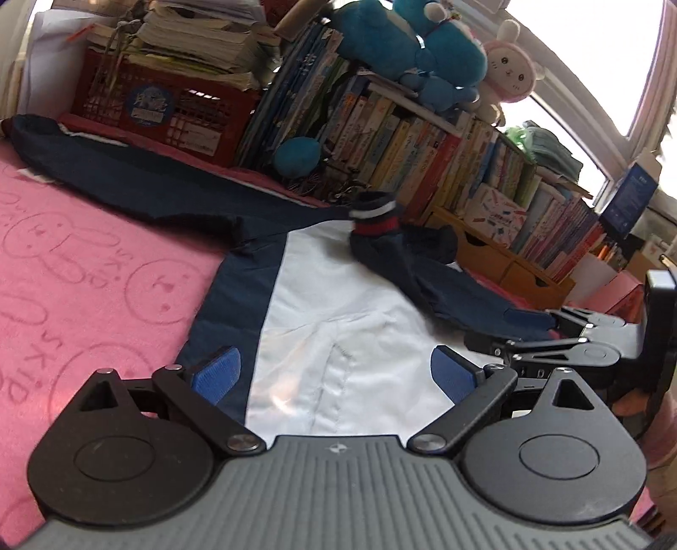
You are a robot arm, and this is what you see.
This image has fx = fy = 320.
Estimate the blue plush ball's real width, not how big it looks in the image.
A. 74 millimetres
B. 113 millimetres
A

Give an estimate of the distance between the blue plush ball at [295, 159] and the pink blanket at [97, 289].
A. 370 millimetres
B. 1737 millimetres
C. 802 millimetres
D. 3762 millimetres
A

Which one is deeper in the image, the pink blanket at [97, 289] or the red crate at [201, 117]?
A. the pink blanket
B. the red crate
B

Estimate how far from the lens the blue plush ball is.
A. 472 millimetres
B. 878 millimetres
A

